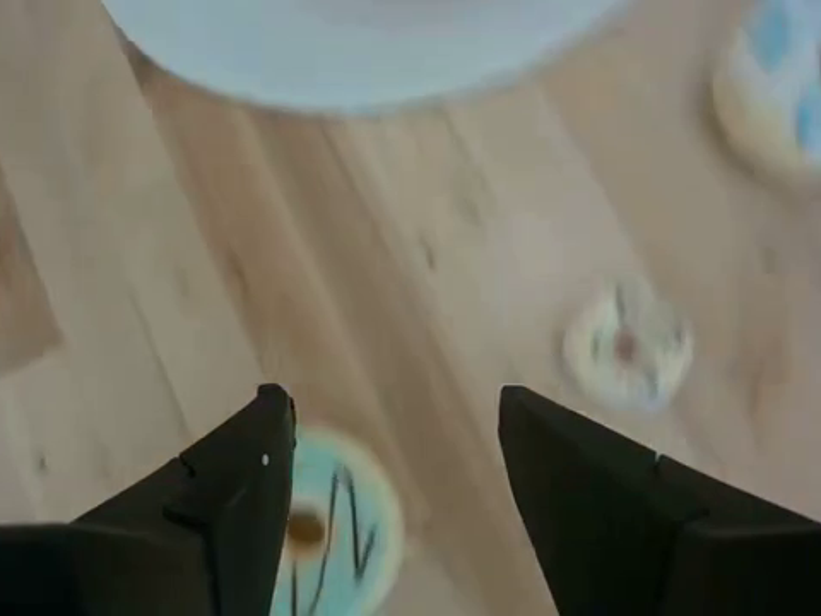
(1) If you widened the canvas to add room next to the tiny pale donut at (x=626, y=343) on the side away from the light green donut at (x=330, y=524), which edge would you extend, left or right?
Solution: right
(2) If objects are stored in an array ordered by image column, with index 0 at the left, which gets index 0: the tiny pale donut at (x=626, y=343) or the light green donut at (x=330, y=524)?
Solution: the light green donut
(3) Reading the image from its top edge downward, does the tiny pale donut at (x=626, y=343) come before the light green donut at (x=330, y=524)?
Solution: yes
